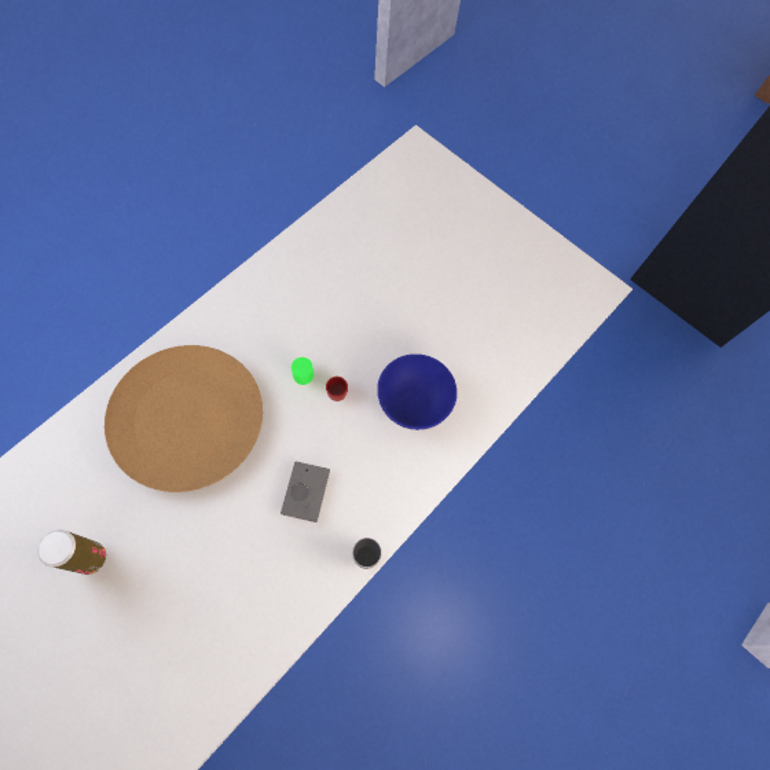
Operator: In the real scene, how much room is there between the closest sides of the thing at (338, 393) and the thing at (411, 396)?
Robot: 2.2 inches
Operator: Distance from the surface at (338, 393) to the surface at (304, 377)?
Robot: 2.8 inches
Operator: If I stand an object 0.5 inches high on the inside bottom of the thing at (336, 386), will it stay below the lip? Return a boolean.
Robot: true
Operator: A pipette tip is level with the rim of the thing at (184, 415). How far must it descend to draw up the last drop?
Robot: 0.9 inches
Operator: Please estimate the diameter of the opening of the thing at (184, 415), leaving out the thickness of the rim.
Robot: 10.6 inches
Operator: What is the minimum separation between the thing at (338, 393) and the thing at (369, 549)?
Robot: 10.2 inches
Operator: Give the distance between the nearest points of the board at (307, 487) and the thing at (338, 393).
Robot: 5.0 inches
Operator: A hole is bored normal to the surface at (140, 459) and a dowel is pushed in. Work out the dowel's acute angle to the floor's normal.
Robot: 22°
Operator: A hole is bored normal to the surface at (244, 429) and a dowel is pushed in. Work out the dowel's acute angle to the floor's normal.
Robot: 23°
